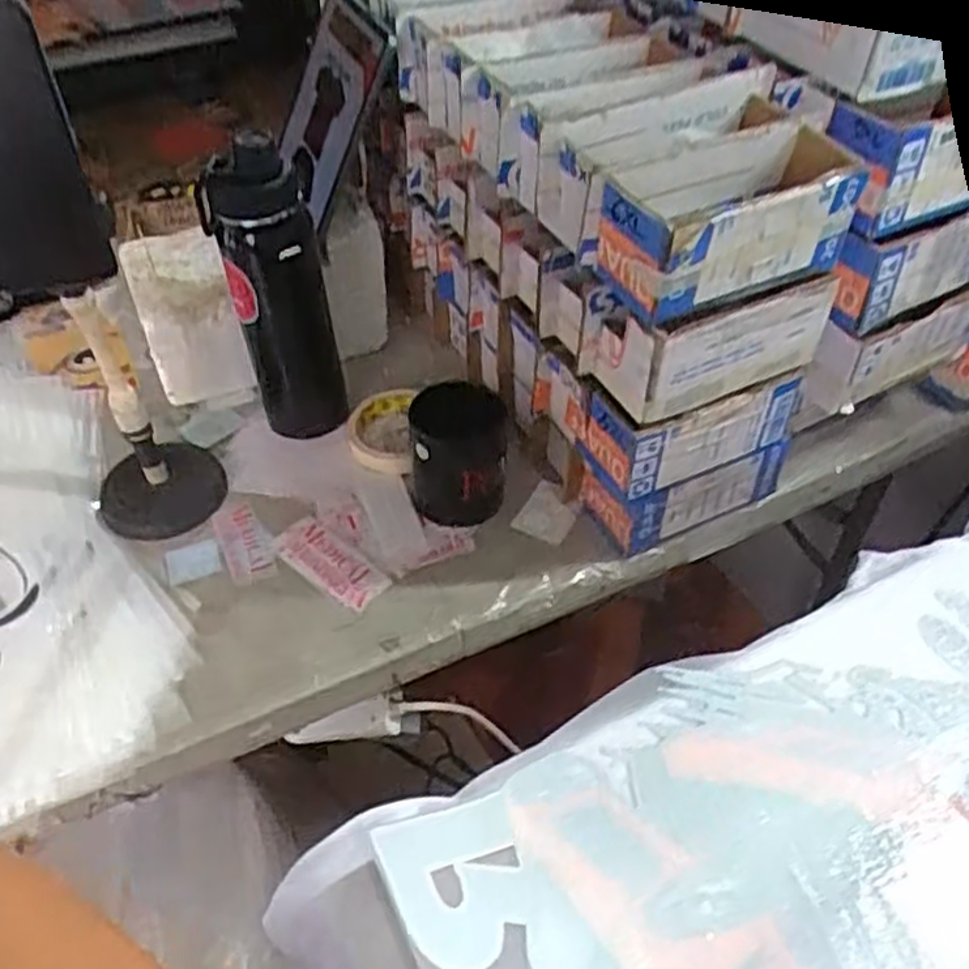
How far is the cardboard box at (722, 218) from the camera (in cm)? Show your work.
Edges: (597, 261), (868, 173)
True span: about 17.7 cm
Span in the image = sqrt((868 - 597)^2 + (261 - 173)^2) = 285 px
Focal length: about 870 px
Distance from the camera = focal length * true span / span in the image = 870 * 17.7 / 285 = 54.0 cm
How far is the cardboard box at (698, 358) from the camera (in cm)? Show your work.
Edges: (590, 373), (825, 327)
True span: about 16.4 cm
Span in the image = sqrt((825 - 590)^2 + (373 - 327)^2) = 239 px
Distance from the camera = focal length * true span / span in the image = 870 * 16.4 / 239 = 59.7 cm
